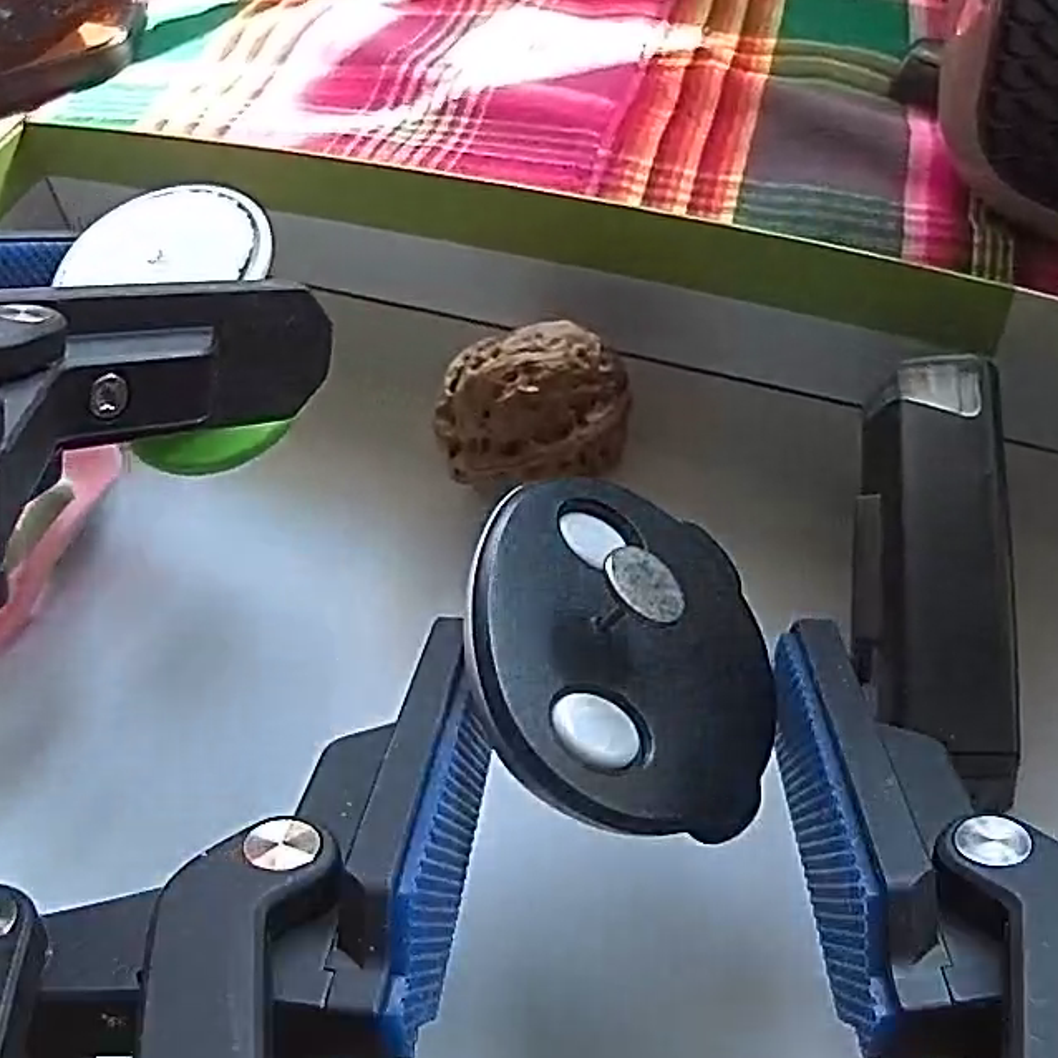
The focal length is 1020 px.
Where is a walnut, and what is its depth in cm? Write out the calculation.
Position in the image: (533, 398)
Edges: (435, 410), (630, 392)
Size in the image = √((630 − 435)² + (410 − 392)²) = 196 px
True size ≈ 3.0 cm
Distance = focal length × true size ÷ size in the image = 1020 × 3.0 ÷ 196 = 15.6 cm
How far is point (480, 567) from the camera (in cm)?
11.0
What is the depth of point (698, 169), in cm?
22.4
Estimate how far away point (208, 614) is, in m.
0.15
